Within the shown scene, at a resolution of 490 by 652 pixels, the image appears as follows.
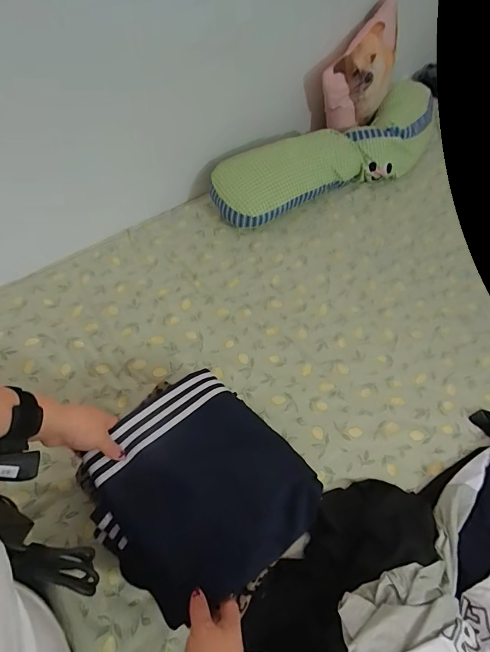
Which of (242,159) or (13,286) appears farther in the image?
(242,159)

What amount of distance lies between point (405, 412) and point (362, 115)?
0.87 meters

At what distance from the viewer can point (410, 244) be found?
36.85 inches

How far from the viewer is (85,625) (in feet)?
1.62

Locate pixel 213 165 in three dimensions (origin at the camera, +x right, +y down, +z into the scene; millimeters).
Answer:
(-84, -431, 960)

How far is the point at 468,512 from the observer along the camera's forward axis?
59.3 centimetres

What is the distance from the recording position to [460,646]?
1.506 feet

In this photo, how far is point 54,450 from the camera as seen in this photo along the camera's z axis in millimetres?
619

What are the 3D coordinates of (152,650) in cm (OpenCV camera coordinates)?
(-13.0, 45.6, 50.1)

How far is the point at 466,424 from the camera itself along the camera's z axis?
2.289 feet

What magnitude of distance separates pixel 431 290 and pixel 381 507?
53.6 centimetres

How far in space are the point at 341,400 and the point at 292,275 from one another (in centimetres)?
31.7

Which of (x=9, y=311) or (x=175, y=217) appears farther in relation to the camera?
(x=175, y=217)

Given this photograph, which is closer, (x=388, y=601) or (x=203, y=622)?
(x=203, y=622)

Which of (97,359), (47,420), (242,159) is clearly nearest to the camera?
(47,420)

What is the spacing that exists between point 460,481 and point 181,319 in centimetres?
60.3

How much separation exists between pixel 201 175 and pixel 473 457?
0.90m

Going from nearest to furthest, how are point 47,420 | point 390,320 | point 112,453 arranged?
point 47,420 < point 112,453 < point 390,320

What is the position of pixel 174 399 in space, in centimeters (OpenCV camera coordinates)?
(-11.2, 11.8, 57.3)

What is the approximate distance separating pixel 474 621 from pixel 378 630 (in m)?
0.17

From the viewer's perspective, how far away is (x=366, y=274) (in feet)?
2.92

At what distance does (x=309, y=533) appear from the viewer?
0.58 m

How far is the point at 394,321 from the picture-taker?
0.82m
